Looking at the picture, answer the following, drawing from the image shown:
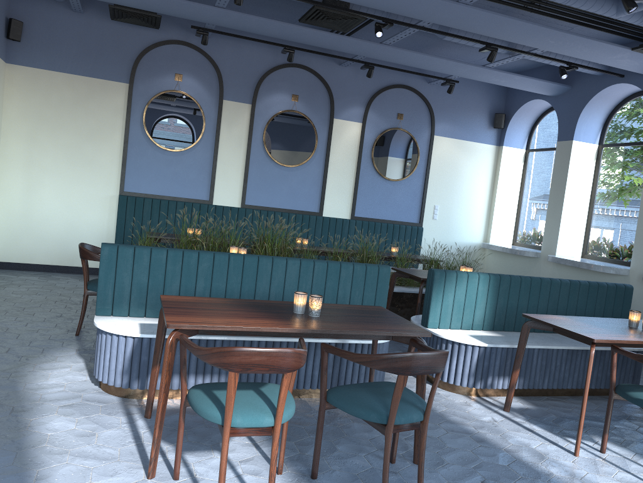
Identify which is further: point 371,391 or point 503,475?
point 503,475

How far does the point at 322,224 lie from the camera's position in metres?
8.72

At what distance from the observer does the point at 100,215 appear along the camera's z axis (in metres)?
7.74

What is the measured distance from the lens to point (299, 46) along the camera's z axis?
329 inches

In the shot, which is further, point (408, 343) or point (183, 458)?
point (408, 343)

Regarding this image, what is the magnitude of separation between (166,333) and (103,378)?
51 cm

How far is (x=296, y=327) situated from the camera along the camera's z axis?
2.88m

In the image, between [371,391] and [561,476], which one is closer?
[371,391]

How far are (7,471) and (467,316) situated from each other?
3.52 meters

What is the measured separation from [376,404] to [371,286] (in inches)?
71.9

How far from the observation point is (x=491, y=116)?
9553mm

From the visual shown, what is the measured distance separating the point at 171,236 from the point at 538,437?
4731 mm

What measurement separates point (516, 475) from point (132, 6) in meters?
6.20

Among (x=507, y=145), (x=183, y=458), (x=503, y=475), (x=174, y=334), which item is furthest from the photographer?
(x=507, y=145)

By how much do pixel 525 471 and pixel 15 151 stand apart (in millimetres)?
7083

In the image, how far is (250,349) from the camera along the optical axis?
7.50 feet

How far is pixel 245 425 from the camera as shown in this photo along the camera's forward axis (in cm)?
240

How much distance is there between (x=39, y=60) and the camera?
7.29m

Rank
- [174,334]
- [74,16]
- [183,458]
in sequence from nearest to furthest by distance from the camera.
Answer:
[174,334], [183,458], [74,16]

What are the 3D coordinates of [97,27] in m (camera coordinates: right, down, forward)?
(-3.00, -2.87, 7.47)

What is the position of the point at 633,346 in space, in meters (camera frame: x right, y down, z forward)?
(2.14, 0.72, 3.82)

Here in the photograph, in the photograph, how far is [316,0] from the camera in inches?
245

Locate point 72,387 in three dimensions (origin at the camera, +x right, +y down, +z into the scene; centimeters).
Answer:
(-165, 97, 368)
